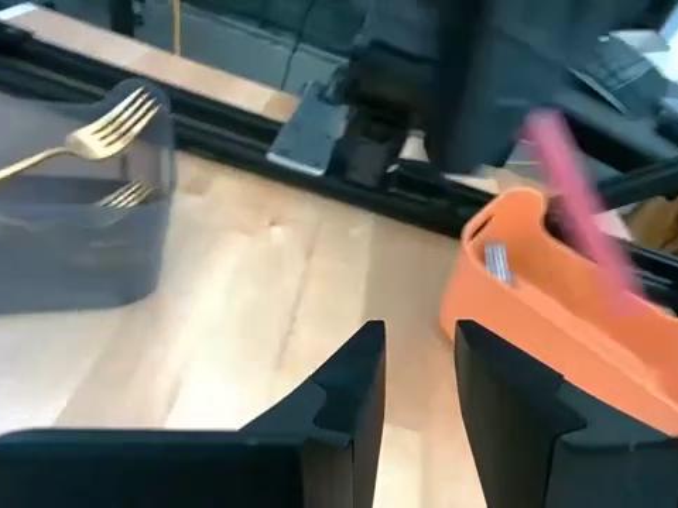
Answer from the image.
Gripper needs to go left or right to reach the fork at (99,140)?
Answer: left
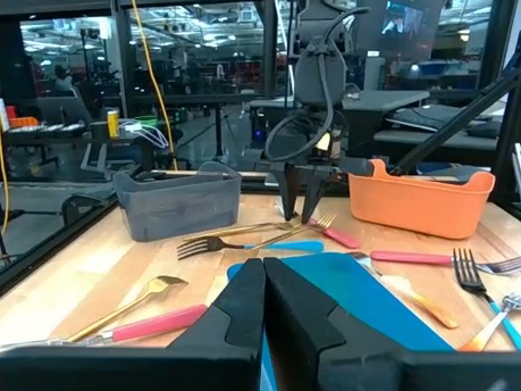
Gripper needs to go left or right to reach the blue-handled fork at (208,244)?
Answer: left
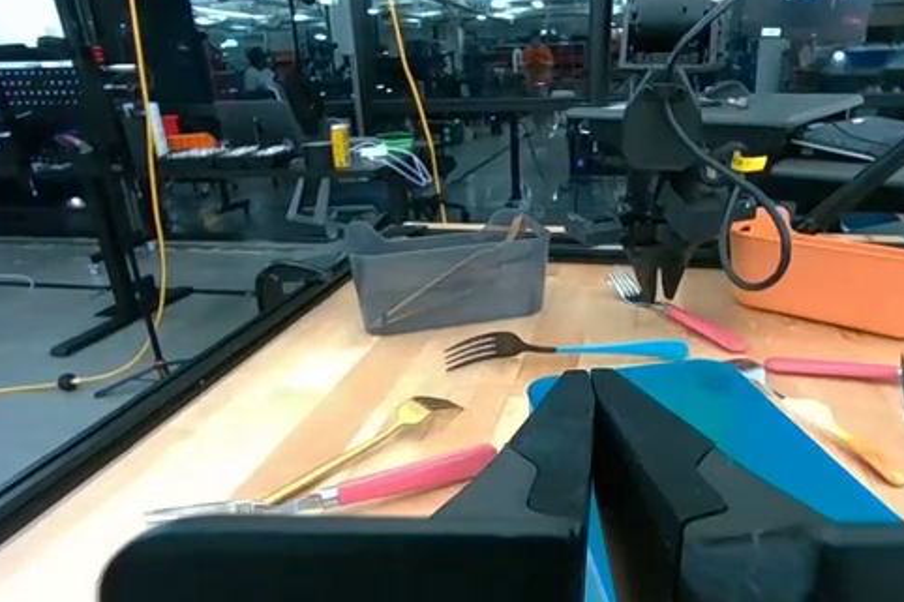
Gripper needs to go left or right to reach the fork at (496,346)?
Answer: left
